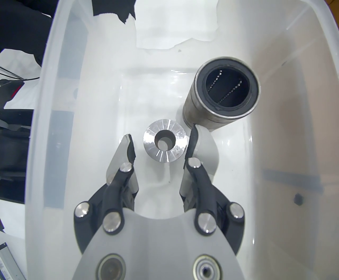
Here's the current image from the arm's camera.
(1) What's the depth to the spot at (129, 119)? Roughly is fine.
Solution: 16 centimetres
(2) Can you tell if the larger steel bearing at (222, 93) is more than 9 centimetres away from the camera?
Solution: yes
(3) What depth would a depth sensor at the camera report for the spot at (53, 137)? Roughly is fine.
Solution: 8 centimetres
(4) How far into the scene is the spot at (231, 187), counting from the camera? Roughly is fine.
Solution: 15 centimetres
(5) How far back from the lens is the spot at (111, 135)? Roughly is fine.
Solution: 15 centimetres
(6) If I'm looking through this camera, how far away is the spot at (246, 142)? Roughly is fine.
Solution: 16 centimetres
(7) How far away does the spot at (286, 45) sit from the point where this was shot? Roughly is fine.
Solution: 10 centimetres
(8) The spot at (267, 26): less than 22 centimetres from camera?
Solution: yes
